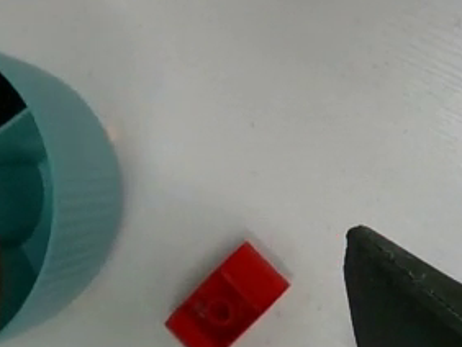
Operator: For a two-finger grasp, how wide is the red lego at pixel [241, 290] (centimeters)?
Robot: 3.1 centimeters
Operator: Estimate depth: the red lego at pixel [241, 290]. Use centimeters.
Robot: 31.4 centimeters
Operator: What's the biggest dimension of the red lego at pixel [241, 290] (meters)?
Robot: 0.058 meters
